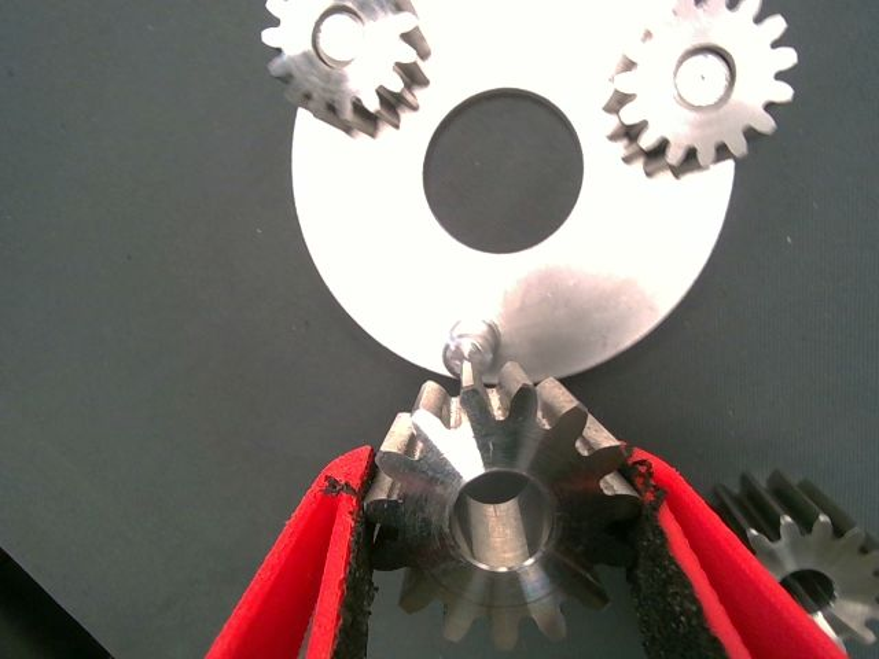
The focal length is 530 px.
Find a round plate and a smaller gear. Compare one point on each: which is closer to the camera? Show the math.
Round plate: pixel (569, 301), depth: about 16.6 cm
Smaller gear: pixel (697, 85), depth: about 12.5 cm
Comparison: 12.5 < 16.6
Closer to the camera: smaller gear
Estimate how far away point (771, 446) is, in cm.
17.7
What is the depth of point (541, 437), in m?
0.08
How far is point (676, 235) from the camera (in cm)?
15.7
